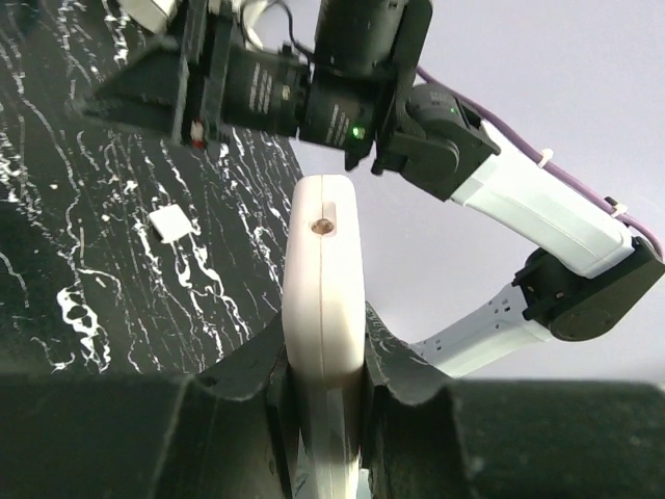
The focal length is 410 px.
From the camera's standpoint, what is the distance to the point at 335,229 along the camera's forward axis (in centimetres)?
9.3

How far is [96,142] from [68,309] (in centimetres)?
17.3

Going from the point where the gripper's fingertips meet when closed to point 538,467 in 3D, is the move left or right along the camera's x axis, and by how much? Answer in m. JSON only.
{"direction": "right", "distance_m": 0.017}

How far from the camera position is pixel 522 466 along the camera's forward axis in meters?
0.03

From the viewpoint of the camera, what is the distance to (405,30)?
0.834 feet

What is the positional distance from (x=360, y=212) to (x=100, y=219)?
22.98 inches

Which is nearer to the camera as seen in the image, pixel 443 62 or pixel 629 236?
pixel 629 236

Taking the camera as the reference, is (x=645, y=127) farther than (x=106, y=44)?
Yes

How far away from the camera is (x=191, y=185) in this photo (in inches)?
19.85

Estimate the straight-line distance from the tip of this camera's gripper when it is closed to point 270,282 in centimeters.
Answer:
45.2

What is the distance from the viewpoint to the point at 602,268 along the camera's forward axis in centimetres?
36.9

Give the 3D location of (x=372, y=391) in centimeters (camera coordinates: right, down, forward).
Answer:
(0.7, 2.4, 7.0)

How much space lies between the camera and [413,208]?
0.85 meters

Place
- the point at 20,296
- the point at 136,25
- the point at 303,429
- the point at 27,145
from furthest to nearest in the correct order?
1. the point at 136,25
2. the point at 27,145
3. the point at 20,296
4. the point at 303,429

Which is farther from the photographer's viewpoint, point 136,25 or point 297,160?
point 297,160

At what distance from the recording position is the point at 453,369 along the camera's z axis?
0.51 metres

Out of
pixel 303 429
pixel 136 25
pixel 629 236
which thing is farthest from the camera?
pixel 136 25

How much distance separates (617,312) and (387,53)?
0.33m

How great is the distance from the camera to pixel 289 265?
88 millimetres

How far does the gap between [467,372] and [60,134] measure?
51.3 cm

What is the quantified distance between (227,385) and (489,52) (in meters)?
0.85

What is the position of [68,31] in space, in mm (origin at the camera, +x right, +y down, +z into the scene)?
(-272, -227, 410)

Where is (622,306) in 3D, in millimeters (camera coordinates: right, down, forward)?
(277, 51, 385)

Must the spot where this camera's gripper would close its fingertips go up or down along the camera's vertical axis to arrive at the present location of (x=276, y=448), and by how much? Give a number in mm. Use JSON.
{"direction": "down", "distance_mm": 17}

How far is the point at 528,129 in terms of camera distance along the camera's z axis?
753mm

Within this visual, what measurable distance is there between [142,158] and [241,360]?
425 millimetres

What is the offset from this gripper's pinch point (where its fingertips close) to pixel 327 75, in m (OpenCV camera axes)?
(-0.002, -0.141, 0.127)
